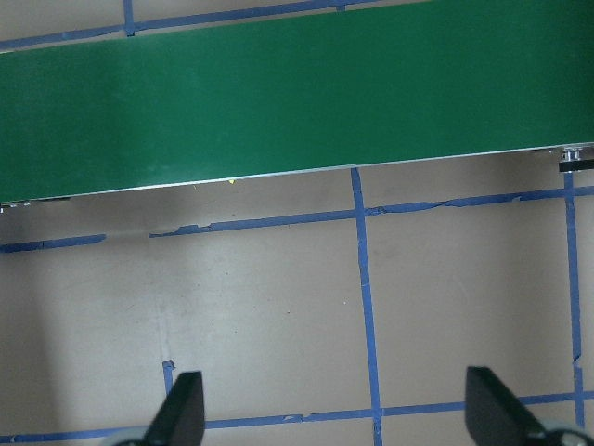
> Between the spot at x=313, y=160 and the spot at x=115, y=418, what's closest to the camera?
the spot at x=313, y=160
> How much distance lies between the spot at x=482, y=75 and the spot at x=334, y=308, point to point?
11.6 inches
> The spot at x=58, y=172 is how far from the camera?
17.2 inches
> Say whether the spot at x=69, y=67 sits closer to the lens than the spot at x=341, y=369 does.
yes
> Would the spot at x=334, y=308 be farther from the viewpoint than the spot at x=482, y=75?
yes
